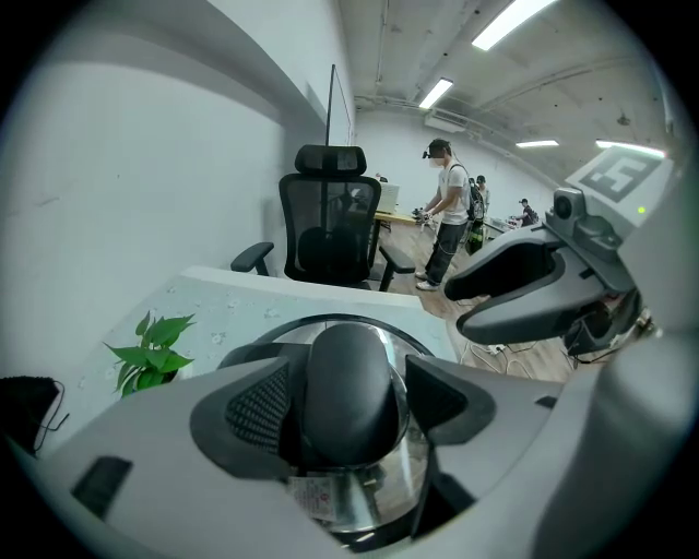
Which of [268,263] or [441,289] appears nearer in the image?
[268,263]

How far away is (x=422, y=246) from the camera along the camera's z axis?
3.04m

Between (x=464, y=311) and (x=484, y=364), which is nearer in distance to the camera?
(x=484, y=364)

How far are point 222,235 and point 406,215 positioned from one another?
4.782 ft

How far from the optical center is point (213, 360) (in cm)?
16.9

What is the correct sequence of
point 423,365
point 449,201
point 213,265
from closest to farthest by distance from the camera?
point 423,365 < point 213,265 < point 449,201

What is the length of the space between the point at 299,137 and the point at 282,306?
142.4 centimetres

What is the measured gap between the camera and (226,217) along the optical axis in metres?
0.56

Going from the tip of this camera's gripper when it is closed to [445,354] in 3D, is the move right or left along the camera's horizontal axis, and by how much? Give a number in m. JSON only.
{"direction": "right", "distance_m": 0.131}

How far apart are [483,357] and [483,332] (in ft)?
4.66

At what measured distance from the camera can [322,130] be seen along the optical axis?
128.5cm

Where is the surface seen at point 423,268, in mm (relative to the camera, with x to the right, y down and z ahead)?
(1066, -129, 2218)

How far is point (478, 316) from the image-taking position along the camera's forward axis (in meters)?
0.09

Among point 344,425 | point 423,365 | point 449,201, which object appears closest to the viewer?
point 344,425

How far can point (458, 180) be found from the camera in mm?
1242

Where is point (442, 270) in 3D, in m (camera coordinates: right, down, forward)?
(1.023, -0.074, 1.636)

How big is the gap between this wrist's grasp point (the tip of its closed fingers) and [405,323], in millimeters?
174

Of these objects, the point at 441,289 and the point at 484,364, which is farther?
the point at 441,289

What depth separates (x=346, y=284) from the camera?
933mm

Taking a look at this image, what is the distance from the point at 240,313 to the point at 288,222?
0.67m

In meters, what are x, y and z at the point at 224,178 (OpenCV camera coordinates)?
(-0.480, -0.384, 0.494)

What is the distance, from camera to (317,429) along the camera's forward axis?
6.2 centimetres

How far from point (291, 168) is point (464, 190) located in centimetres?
155.2

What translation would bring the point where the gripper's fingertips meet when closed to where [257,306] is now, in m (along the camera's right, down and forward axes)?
(-0.168, -0.002, 0.157)

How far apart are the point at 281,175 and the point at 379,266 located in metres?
1.53

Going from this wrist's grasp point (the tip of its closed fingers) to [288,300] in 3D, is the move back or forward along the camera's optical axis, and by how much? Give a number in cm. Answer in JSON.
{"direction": "forward", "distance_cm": 17.8}

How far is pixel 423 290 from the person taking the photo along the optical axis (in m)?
1.72
